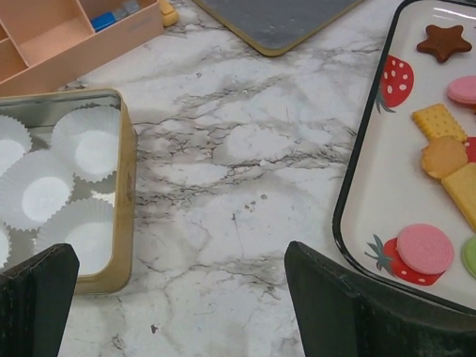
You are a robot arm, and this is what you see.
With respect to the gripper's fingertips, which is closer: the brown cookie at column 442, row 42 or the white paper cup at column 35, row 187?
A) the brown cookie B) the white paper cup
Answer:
B
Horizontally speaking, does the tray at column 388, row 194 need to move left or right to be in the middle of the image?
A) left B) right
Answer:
A
